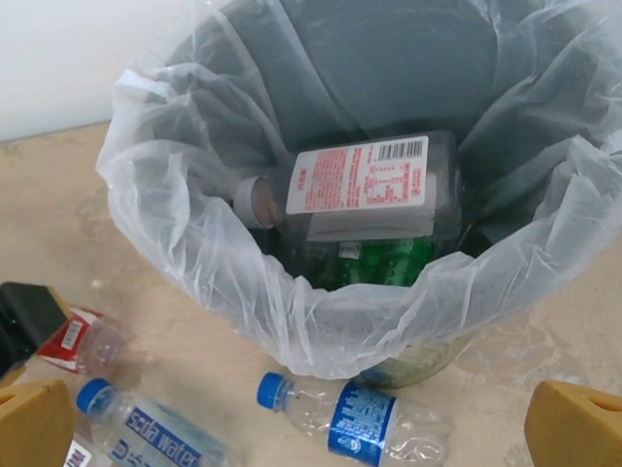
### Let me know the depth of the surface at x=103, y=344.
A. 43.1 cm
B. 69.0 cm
A. 43.1 cm

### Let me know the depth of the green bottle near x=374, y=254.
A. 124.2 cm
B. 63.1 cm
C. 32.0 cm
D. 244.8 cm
C. 32.0 cm

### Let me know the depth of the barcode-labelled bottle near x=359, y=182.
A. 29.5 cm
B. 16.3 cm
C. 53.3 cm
A. 29.5 cm

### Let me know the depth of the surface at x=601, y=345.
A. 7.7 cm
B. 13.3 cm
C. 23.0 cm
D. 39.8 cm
D. 39.8 cm

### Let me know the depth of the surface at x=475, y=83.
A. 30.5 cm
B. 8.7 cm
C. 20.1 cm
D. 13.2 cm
A. 30.5 cm

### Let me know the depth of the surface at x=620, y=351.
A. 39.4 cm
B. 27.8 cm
A. 39.4 cm

